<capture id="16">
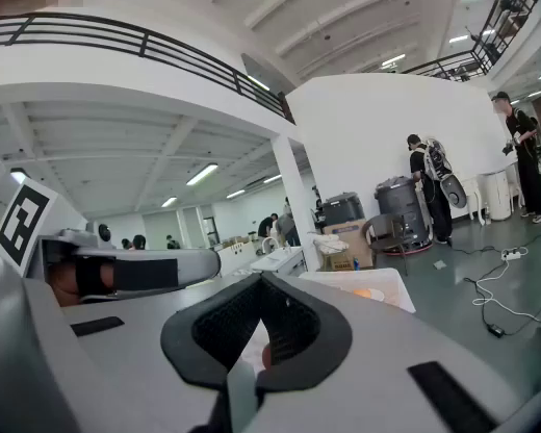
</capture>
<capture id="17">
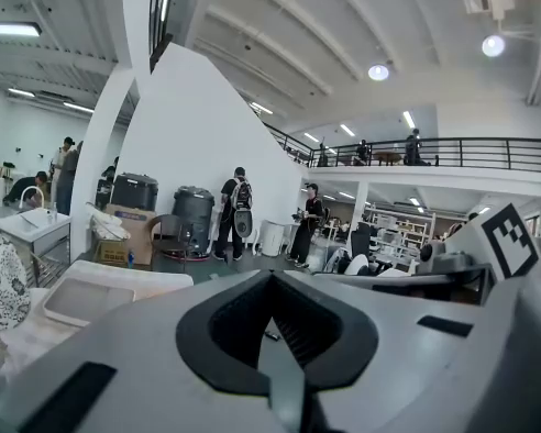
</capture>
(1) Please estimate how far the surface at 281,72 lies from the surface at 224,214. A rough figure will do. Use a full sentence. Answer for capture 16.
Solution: Measured point to point, the surface at 281,72 and the surface at 224,214 are 5.6 meters apart.
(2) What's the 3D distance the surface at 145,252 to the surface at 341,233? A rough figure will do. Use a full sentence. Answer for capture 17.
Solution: The surface at 341,233 lies at a distance from the surface at 145,252 of about 8.7 meters.
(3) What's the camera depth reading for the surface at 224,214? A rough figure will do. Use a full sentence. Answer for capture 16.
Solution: The camera is separated from the surface at 224,214 by 6.6 meters.
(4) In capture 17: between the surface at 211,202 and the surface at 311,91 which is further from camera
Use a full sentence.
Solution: Comparing the surface at 211,202 with the surface at 311,91, the object at greater depth is the surface at 311,91.
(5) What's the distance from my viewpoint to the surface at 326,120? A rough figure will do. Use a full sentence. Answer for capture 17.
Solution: The image puts the surface at 326,120 at a depth of 5.9 meters.
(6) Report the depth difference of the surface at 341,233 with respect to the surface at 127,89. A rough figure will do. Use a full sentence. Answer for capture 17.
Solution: Relative to the surface at 127,89, the surface at 341,233 is further back by 7.4 meters.
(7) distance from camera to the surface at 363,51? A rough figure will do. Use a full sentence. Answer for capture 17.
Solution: The estimated depth of the surface at 363,51 from the camera is 3.1 meters.
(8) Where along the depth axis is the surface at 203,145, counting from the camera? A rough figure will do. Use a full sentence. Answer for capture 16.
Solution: The z-distance from the camera to the surface at 203,145 is 2.3 meters.
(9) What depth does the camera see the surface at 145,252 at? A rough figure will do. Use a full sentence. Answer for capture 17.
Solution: Looking through the camera, the surface at 145,252 is about 1.7 meters away.
